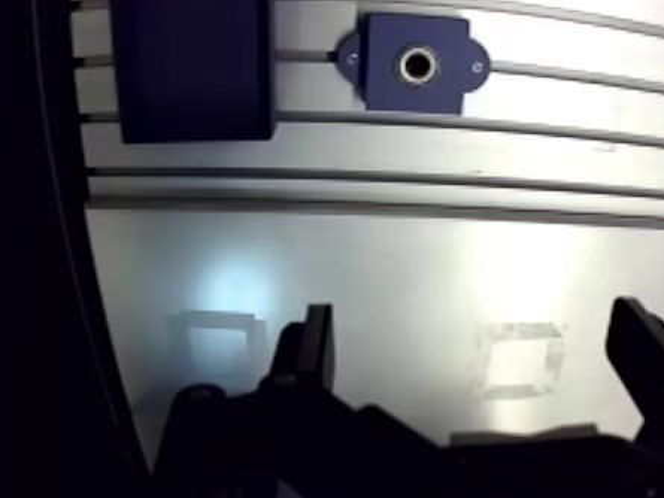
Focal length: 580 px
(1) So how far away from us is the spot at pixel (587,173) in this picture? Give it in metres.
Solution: Roughly 0.464 metres.
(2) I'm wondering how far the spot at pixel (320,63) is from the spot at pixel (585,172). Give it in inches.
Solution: Roughly 9.7 inches.
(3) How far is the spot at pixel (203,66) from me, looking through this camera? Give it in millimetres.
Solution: Roughly 430 millimetres.
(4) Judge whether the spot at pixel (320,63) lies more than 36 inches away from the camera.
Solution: No.
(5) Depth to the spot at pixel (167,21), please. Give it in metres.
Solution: Roughly 0.414 metres.
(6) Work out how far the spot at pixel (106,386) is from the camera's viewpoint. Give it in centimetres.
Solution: Roughly 58.2 centimetres.
